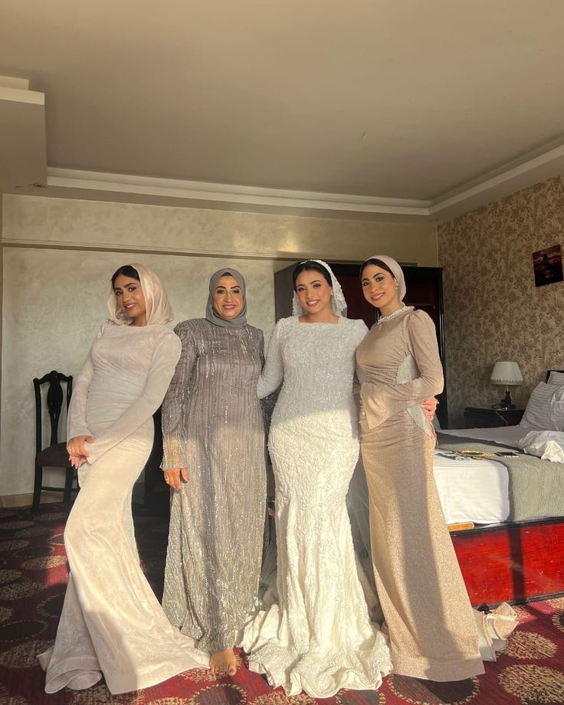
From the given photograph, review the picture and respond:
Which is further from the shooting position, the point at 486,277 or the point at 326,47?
the point at 486,277

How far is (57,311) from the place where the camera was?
5539 millimetres

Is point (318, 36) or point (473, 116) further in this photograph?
point (473, 116)

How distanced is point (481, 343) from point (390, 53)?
355 centimetres

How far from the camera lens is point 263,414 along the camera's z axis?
264 cm

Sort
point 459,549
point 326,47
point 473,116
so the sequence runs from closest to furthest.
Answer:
point 459,549 < point 326,47 < point 473,116

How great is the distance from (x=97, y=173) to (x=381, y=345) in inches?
146

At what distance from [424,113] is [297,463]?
292cm

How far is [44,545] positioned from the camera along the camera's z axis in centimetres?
409

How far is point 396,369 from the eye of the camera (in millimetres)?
2367

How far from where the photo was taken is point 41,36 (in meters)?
3.08

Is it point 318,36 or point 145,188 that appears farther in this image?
point 145,188

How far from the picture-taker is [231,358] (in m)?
2.50

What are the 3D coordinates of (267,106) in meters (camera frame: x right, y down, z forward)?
(-0.10, -1.66, 3.96)

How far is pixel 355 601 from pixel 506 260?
14.3 feet

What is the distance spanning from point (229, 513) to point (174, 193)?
12.4 ft

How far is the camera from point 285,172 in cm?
524

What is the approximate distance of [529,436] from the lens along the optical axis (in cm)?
348

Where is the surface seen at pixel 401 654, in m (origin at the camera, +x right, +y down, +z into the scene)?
(0.45, 1.14, 2.20)

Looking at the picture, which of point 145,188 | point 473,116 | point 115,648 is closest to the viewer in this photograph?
point 115,648

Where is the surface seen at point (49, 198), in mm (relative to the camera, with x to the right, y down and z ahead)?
(-2132, -1416, 5359)

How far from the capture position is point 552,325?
205 inches
